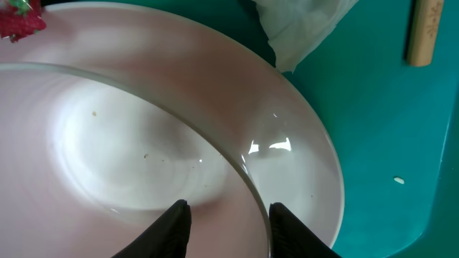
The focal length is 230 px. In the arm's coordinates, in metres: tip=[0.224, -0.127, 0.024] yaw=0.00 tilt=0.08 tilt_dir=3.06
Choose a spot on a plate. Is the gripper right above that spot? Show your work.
Plate: pixel (183, 67)
Going straight down, the gripper lands at: (232, 177)
Error right in the picture: about -0.019 m
Error up in the picture: about 0.054 m
Picture right, in the arm's axes = (cos(yaw), sin(yaw)) = (cos(0.00), sin(0.00)) = (1.000, 0.000)
Picture up, in the arm's axes = (-sin(yaw), cos(yaw)) = (0.000, 1.000)
Move = error right * picture right + error up * picture up = -0.019 * (1.000, 0.000) + 0.054 * (0.000, 1.000) = (-0.019, 0.054) m
Goal = tip + move = (0.224, -0.127) + (-0.019, 0.054) = (0.205, -0.073) m
Length of the move = sqrt((-0.019)^2 + 0.054^2) = 0.057 m
Lined up (within 0.02 m)? 0.057 >= 0.02, so no
